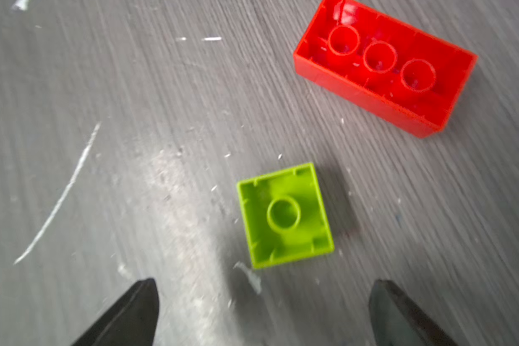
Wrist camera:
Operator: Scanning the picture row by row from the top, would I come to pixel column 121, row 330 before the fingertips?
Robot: No
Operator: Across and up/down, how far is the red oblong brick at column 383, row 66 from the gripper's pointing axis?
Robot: Right: 1.9 in; up: 2.2 in
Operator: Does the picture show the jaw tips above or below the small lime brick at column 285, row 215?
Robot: Below
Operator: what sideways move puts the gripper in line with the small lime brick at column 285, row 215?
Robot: Right: 0.2 in
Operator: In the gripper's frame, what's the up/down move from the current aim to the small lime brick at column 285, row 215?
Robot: Up: 0.3 in
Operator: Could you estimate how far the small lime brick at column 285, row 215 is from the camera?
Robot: 4.5 in
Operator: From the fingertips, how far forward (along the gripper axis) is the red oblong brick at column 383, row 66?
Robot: 2.4 in
